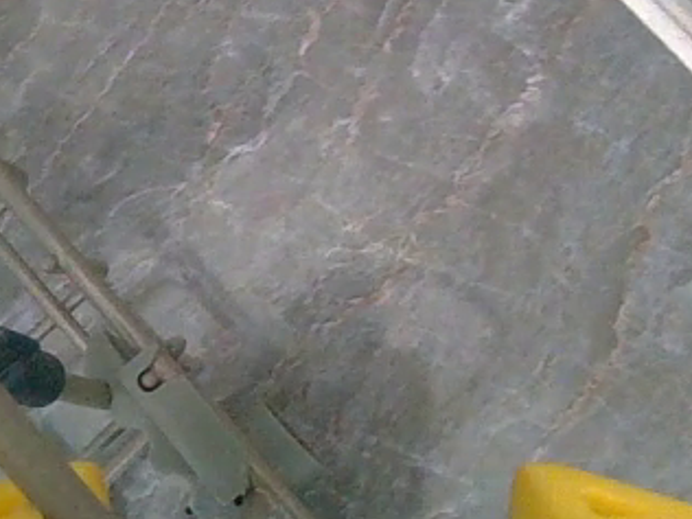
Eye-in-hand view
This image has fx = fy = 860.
**What's the depth of point x=474, y=434 in this frame? Tell me briefly.**
The camera's distance to point x=474, y=434 comes out to 0.24m.

**how far away is point x=544, y=478 from the camera in this shot
Tell me briefly.**
Along the camera's viewing axis, point x=544, y=478 is 0.09m out.

**How far does point x=445, y=112 sit from point x=119, y=27? Tell me briefly.**
The estimated distance from point x=445, y=112 to point x=119, y=27 is 0.10m.

**Estimate depth: point x=658, y=366. Tell me briefly.**
The range from the camera to point x=658, y=366 is 0.24m.

**How far is point x=474, y=434 away from point x=658, y=366? Use a full sentence.**
The segment joining point x=474, y=434 and point x=658, y=366 has a length of 0.05m.

**how far between point x=206, y=241 and point x=568, y=285
Tell me briefly.**
Taking depth into account, point x=206, y=241 and point x=568, y=285 are 0.10m apart.

